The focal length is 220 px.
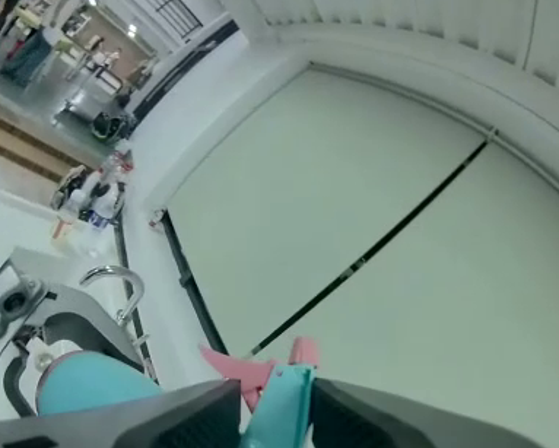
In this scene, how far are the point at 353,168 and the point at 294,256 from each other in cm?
64.7

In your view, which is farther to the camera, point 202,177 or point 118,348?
point 202,177

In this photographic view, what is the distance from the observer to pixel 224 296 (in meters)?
1.352

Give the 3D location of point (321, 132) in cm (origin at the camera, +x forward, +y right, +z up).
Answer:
(159.5, 30.4, 67.7)

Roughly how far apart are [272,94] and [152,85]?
14.327 ft

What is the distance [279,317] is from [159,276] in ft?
3.575

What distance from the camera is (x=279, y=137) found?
1777 millimetres

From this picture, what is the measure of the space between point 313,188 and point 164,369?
1488 millimetres

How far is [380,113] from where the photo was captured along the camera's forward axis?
1.443 metres

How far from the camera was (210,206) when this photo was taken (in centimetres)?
180.5

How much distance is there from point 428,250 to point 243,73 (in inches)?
98.56

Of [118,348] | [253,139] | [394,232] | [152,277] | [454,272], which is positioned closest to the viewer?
[118,348]

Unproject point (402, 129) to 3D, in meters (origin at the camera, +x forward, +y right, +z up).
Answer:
(1.305, 0.769, 0.631)

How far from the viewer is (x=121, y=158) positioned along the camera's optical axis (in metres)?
2.701

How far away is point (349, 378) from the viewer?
819 mm

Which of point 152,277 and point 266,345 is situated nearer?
point 266,345

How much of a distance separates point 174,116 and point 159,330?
2700 millimetres

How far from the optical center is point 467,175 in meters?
0.994

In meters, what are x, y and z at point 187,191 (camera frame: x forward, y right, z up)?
(2.091, -0.891, 0.336)

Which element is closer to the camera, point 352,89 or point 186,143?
point 352,89

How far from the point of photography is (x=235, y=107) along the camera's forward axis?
6.829 feet

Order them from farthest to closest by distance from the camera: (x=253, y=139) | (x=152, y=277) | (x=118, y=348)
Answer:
(x=253, y=139) → (x=152, y=277) → (x=118, y=348)

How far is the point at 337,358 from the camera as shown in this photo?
0.886m
